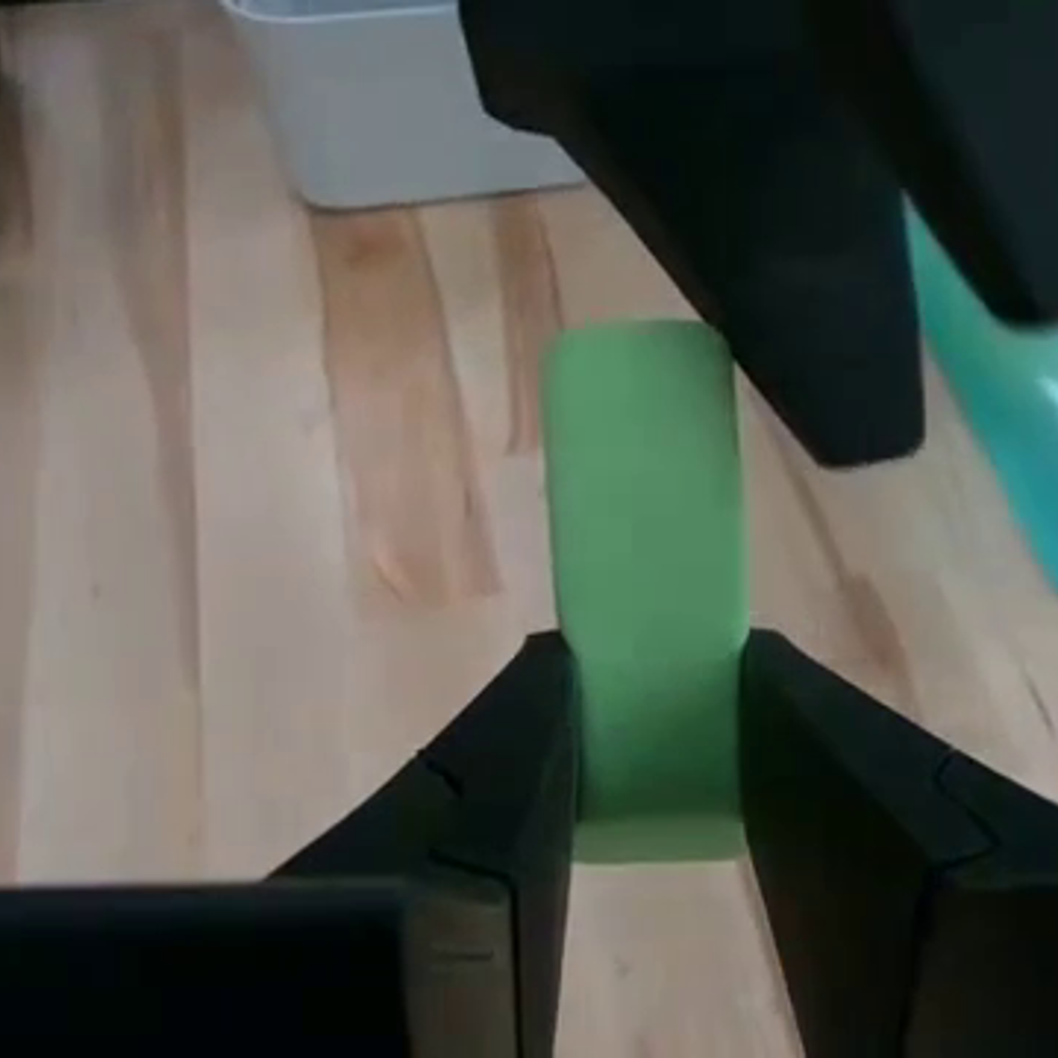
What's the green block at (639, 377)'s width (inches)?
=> 0.8
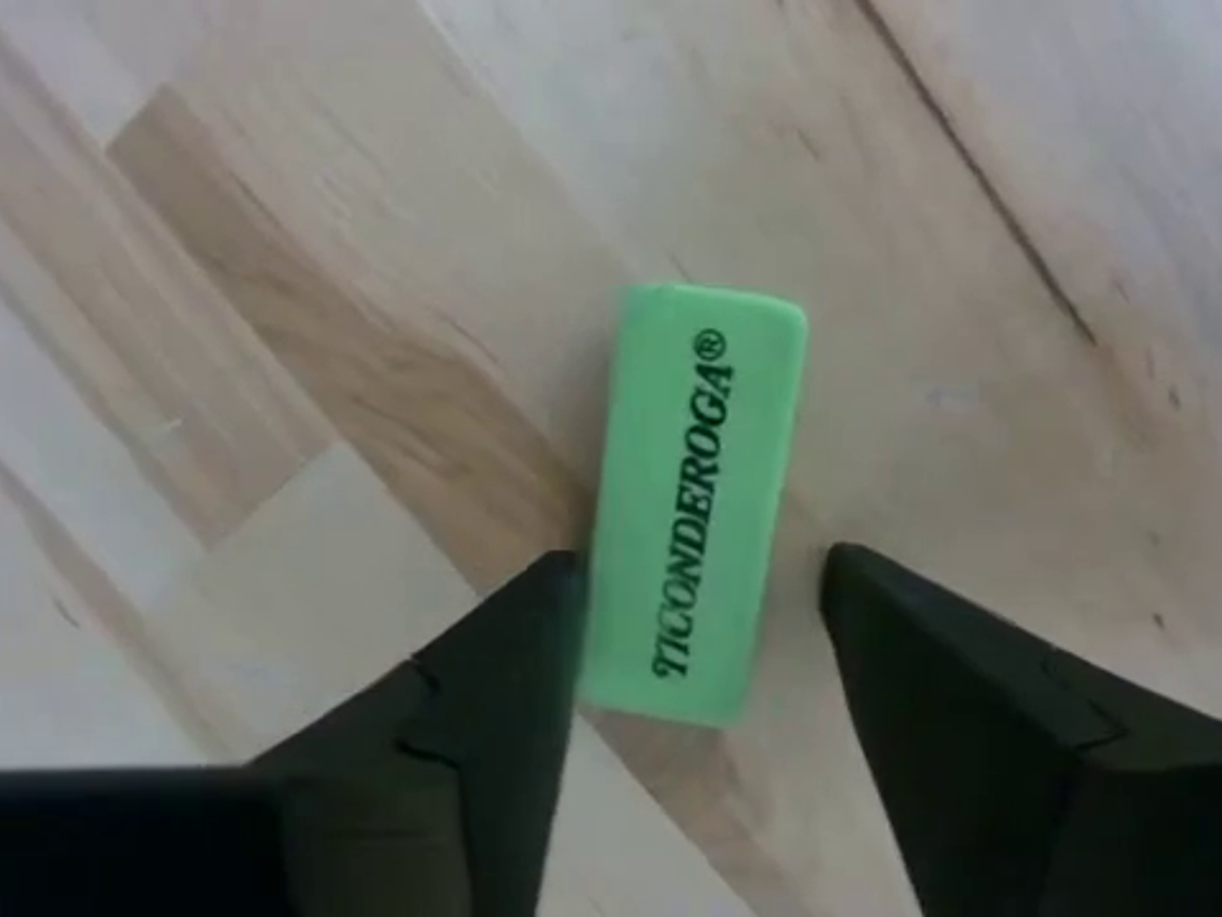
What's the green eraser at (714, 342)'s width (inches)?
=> 0.8
